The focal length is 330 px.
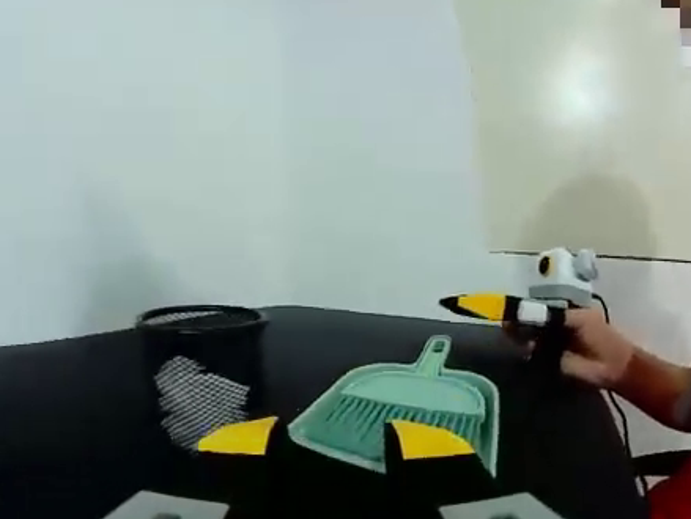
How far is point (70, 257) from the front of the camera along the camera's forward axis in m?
0.408

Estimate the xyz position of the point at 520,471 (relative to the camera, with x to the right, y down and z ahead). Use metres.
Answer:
(0.115, 0.135, 0.161)

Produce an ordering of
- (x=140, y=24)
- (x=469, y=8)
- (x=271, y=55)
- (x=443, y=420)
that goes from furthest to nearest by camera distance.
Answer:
(x=271, y=55) > (x=469, y=8) > (x=140, y=24) > (x=443, y=420)

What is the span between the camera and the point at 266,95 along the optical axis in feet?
2.645

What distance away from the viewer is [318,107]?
2.693ft

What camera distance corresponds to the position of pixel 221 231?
711mm

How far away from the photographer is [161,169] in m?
0.563

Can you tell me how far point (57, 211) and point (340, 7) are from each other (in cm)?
88.3

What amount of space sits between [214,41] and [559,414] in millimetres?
921

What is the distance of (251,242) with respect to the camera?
79.4cm

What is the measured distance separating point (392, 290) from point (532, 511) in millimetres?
706

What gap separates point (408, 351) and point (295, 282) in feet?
1.607

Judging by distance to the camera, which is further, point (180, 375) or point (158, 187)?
point (158, 187)

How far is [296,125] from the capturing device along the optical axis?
33.79 inches

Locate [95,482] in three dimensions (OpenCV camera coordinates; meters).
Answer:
(-0.148, 0.132, 0.121)

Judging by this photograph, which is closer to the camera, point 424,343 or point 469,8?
point 424,343

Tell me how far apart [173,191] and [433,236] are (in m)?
0.548

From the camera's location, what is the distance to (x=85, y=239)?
434mm

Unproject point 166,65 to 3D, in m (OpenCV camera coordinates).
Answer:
(-0.365, -0.407, 0.530)

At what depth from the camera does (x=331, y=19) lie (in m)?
0.780

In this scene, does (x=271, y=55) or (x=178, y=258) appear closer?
(x=178, y=258)

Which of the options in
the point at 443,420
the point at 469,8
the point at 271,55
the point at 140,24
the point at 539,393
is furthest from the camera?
the point at 271,55

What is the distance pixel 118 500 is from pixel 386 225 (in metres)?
0.705
